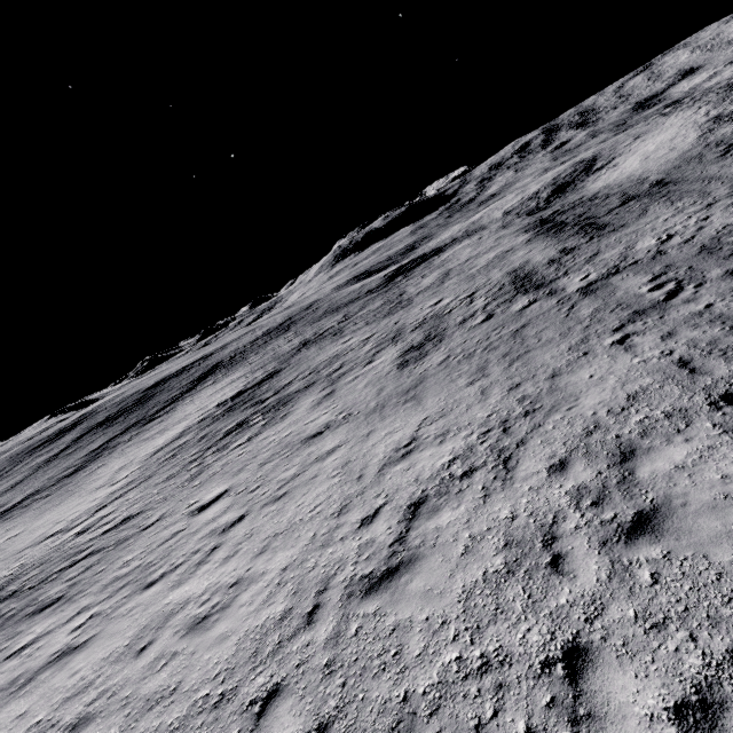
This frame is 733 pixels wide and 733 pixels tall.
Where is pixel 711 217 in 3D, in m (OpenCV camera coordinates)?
(15.62, -6.76, 16.58)

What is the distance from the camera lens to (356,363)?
75.0 feet

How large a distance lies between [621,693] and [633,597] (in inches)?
44.5

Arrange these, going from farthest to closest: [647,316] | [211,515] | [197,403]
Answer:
[197,403]
[211,515]
[647,316]

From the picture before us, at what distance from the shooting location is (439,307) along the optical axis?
2544 centimetres

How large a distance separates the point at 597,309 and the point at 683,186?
61.8 ft

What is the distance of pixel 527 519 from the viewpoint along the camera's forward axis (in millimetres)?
6262

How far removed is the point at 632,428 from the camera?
7.21 m

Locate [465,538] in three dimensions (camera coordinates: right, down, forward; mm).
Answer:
(1746, 3039, 6461)

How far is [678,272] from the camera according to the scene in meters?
13.3

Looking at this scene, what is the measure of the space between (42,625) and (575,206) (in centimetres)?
4322

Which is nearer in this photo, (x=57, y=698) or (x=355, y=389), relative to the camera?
(x=57, y=698)

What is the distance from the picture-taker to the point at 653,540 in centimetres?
495

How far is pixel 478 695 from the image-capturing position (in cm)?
413

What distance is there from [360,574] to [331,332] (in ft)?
100

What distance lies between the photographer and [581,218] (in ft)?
94.0

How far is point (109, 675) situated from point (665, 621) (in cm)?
959

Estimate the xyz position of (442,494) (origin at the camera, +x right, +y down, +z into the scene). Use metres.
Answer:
(1.65, 2.77, 7.95)

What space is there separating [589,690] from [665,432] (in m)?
4.88

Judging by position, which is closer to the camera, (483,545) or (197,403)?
(483,545)

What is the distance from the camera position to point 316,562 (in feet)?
25.2

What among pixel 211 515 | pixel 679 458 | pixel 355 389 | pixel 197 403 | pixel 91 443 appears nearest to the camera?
pixel 679 458
